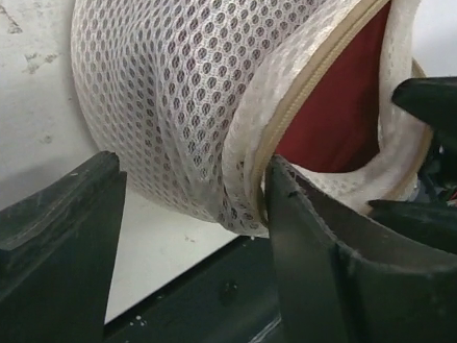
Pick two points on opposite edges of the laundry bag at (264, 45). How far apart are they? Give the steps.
Real size ≈ 15.5 cm
Opposite edges: (70, 45), (411, 45)
Size in the image = 411 − 70 = 341 px
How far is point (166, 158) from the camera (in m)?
0.162
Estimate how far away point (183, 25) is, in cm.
14.3
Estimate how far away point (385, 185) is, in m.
0.204
